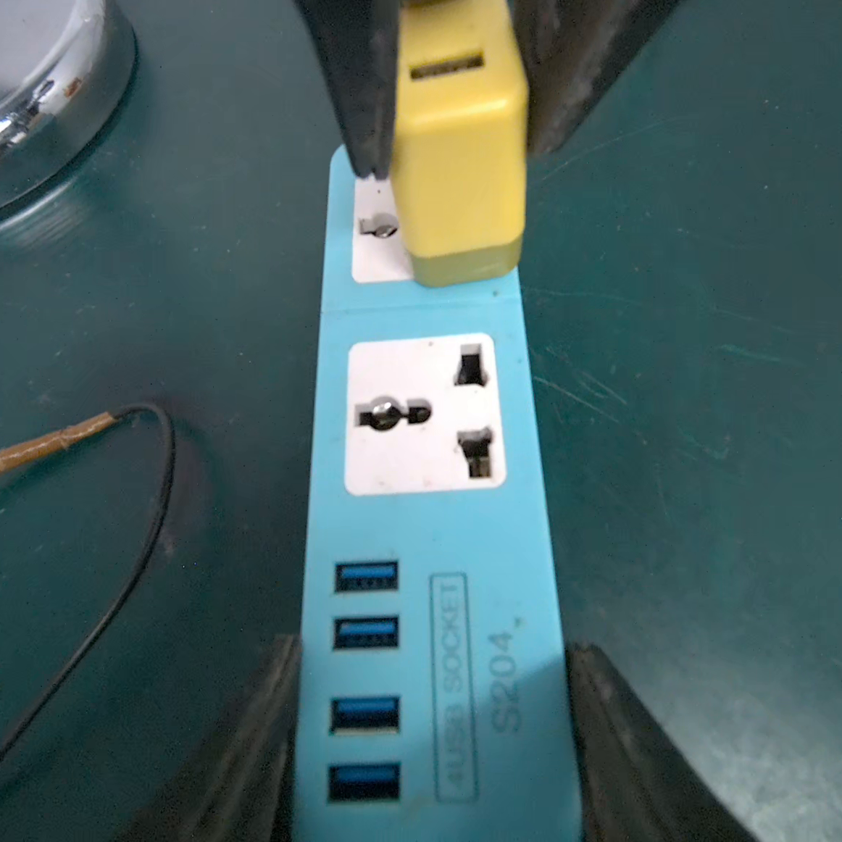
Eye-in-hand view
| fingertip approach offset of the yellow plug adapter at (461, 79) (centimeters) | 2.5 |
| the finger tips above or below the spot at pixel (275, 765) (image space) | above |
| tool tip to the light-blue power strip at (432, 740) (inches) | 0.9 |
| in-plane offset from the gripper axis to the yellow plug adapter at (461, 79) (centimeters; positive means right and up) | [0.3, 9.5] |
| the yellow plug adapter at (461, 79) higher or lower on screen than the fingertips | higher |
